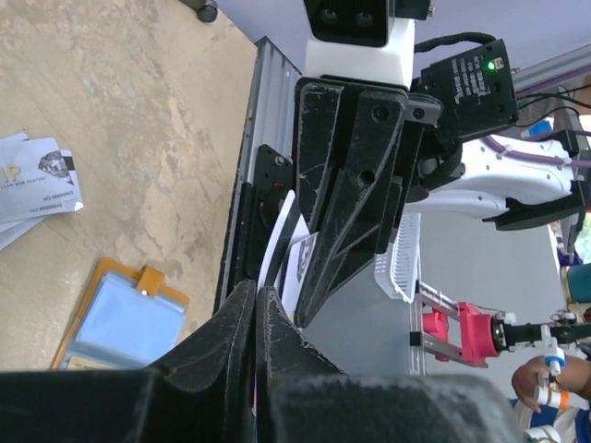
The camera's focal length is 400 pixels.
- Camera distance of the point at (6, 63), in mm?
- 325 mm.
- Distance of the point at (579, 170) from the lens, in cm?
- 45.4 cm.
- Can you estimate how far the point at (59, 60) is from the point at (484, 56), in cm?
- 36.3 cm.
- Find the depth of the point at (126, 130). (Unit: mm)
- 407 mm.
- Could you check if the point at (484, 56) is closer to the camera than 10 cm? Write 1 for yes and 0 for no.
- 0
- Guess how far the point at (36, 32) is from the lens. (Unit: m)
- 0.350 m.
